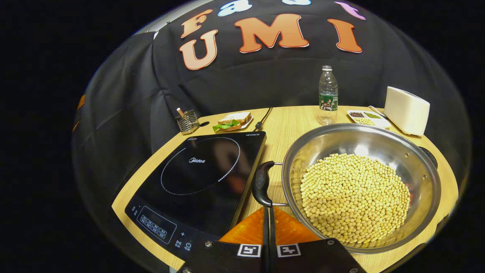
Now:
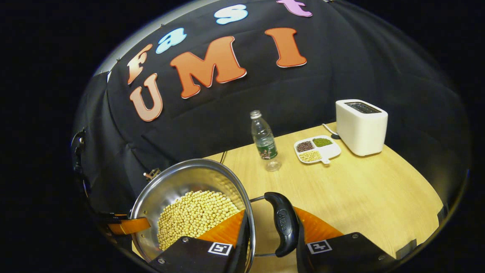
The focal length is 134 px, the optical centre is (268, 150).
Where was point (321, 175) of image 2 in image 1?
hidden
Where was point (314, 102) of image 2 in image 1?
[363, 86]
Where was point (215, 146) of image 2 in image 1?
[258, 103]
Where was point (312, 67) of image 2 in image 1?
[366, 57]
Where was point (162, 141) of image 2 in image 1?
[202, 91]
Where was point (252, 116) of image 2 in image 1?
[323, 68]
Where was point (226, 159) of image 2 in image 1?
[272, 113]
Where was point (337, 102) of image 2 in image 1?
[388, 87]
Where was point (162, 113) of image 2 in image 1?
[212, 63]
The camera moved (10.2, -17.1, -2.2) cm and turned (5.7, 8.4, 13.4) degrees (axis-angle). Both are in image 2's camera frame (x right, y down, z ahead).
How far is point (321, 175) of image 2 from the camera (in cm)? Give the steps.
In image 1: hidden, so can't triangulate
Estimated depth ≈ 39.6 cm
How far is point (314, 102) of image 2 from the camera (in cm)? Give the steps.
In image 1: (363, 86)
Lens distortion: too large to triangulate
Estimated depth ≈ 68.1 cm
